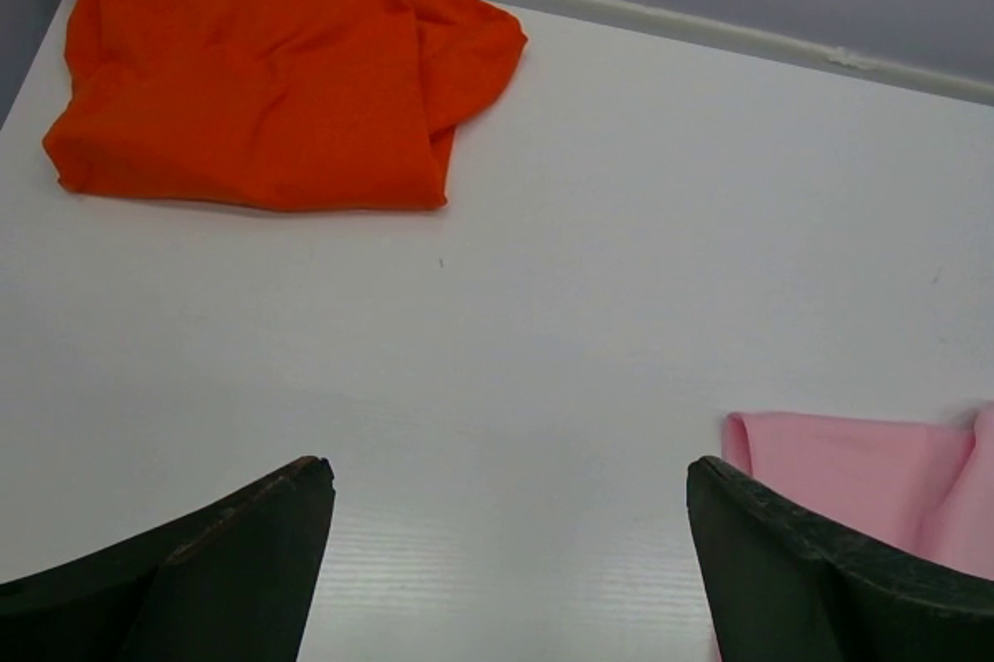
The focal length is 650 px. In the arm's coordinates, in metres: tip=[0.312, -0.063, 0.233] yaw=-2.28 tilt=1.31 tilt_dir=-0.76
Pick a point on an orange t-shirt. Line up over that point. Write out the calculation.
Orange t-shirt: pixel (260, 97)
Where the gripper would land: (457, 592)
Error right in the image ≈ -0.137 m
Error up in the image ≈ 0.288 m
Image right, in the arm's axes = (cos(yaw), sin(yaw)) = (cos(-2.28), sin(-2.28)) = (-0.651, -0.759)
Image up, in the arm's axes = (-sin(yaw), cos(yaw)) = (0.759, -0.651)
Move = error right * image right + error up * image up = -0.137 * (-0.651, -0.759) + 0.288 * (0.759, -0.651) = (0.308, -0.084) m
New position = tip + move = (0.312, -0.063) + (0.308, -0.084) = (0.620, -0.147) m
Distance to move = sqrt(0.308^2 + (-0.084)^2) = 0.319 m
Lined up before moving (within 0.02 m)? 0.319 >= 0.02, so no
